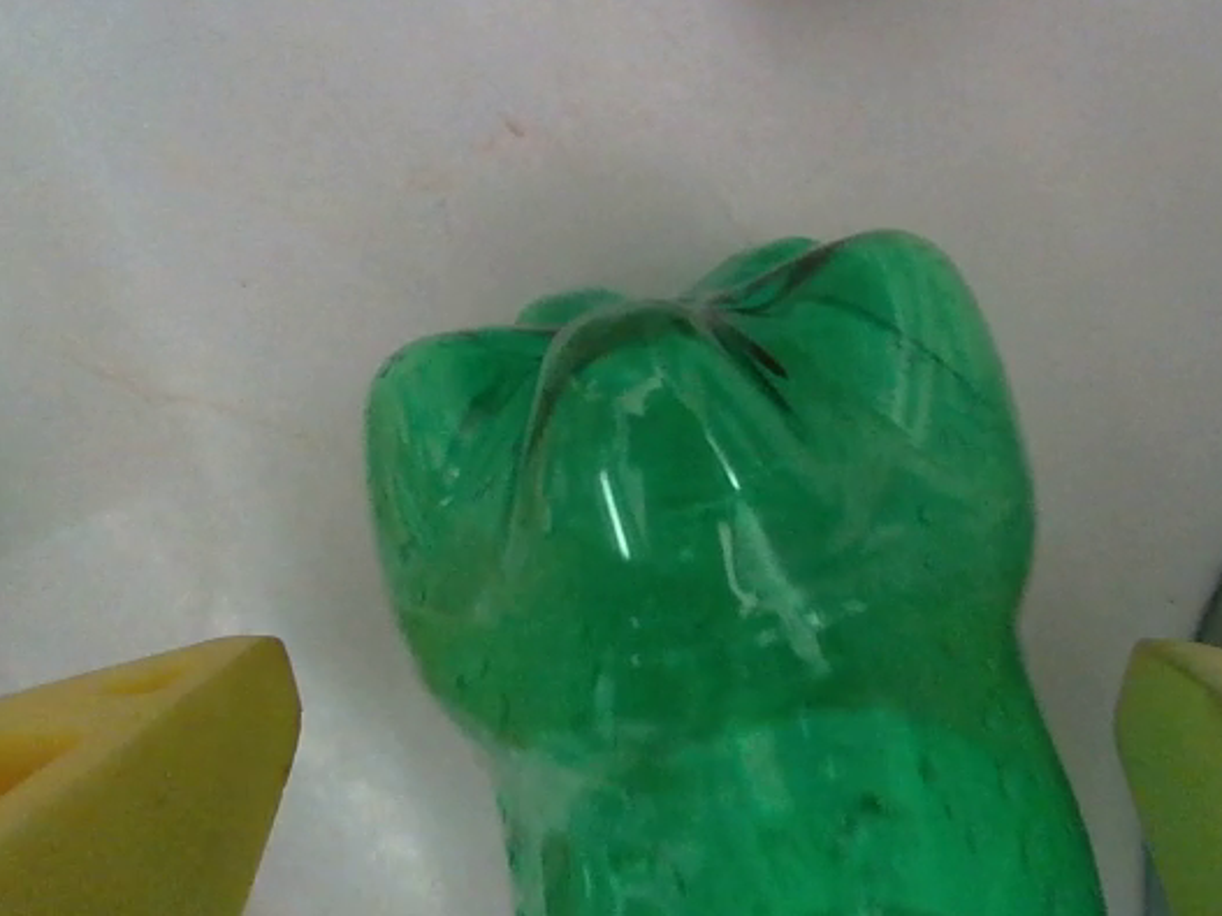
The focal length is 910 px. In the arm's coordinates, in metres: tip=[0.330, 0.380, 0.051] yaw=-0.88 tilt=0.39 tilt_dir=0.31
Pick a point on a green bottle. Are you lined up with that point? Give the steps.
Green bottle: pixel (701, 571)
Spot straight below the gripper: (708, 685)
Gap right in the image ≈ -0.004 m
Gap up in the image ≈ 0.020 m
Image right, in the arm's axes = (cos(yaw), sin(yaw)) = (cos(-0.88), sin(-0.88)) = (0.637, -0.771)
Image up, in the arm's axes = (-sin(yaw), cos(yaw)) = (0.771, 0.637)
Move = gap right × image right + gap up × image up = -0.004 × (0.637, -0.771) + 0.020 × (0.771, 0.637) = (0.013, 0.016) m
New position = tip + move = (0.330, 0.380) + (0.013, 0.016) = (0.343, 0.396) m
Length of the move = √(0.013² + 0.016²) = 0.021 m
Lined up (within 0.02 m)? 0.021 ≥ 0.02, so no
